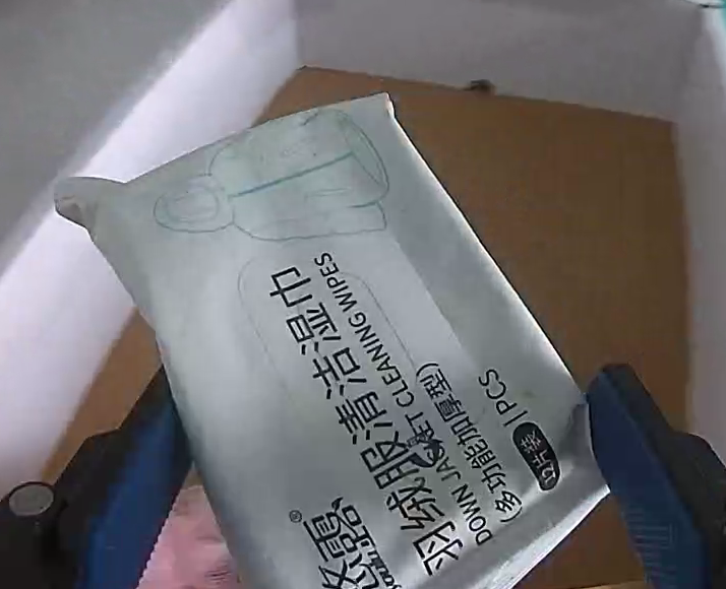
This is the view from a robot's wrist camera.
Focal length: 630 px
> what depth is the surface at (678,253) at
33.1 centimetres.
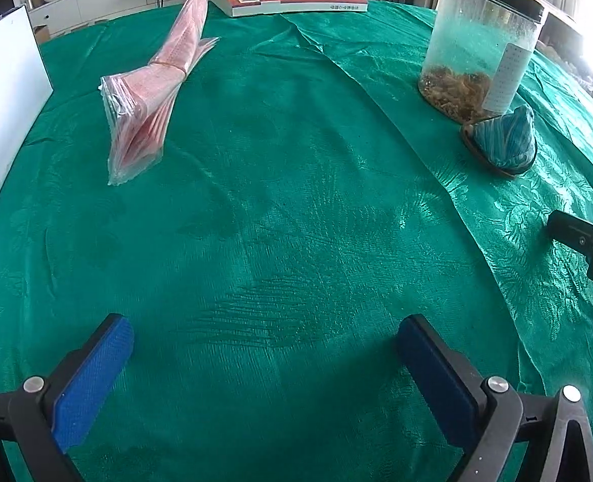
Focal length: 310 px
> what depth is the surface at (7,306) at
9.8 centimetres.
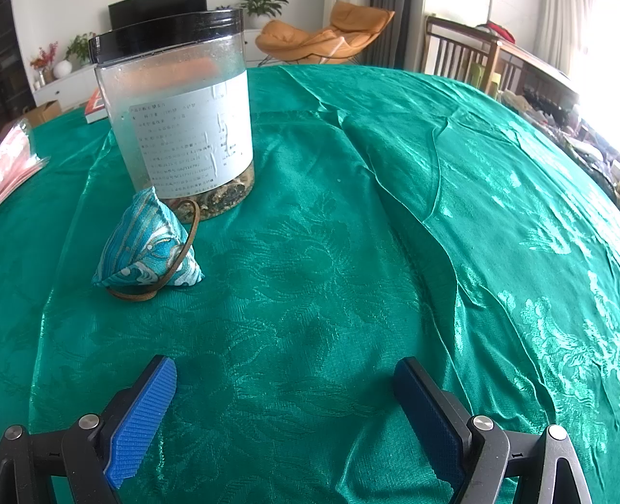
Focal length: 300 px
> what depth is the surface at (32,202) at
18.0 centimetres.
